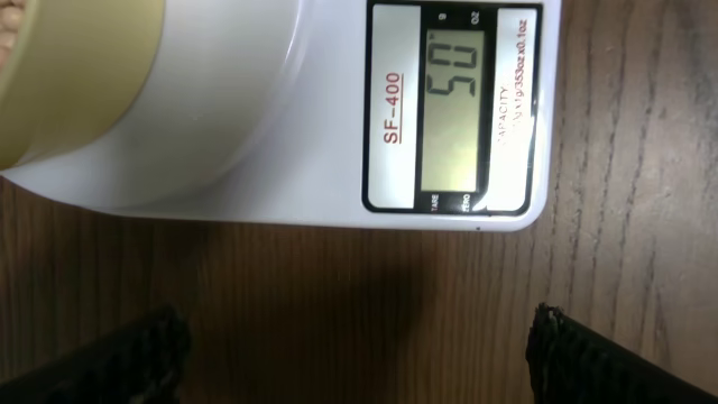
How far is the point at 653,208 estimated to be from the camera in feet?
0.433

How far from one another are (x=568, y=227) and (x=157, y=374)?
140 millimetres

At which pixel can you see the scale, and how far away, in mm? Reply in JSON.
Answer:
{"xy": [281, 134], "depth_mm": 120}

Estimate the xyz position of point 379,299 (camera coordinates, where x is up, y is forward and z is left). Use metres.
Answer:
(-0.039, 0.147, -0.007)

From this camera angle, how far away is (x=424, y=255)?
144 millimetres

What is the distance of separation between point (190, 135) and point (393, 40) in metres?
0.070

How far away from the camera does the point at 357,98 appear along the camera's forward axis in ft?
0.388

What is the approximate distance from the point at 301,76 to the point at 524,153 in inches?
3.04

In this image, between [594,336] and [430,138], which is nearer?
[594,336]

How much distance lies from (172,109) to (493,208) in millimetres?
106

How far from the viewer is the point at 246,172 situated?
0.122m

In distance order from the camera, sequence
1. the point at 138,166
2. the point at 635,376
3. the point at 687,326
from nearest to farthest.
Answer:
the point at 635,376, the point at 138,166, the point at 687,326

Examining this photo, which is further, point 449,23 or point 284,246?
point 284,246

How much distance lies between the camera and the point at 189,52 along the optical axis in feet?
0.349

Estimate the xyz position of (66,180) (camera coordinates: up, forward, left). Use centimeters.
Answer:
(0.8, 11.8, 9.7)

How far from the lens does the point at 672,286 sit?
0.134 m

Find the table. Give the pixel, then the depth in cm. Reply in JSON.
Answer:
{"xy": [359, 370], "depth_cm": 15.1}

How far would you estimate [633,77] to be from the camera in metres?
0.128

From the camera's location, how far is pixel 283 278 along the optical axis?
15.2 cm
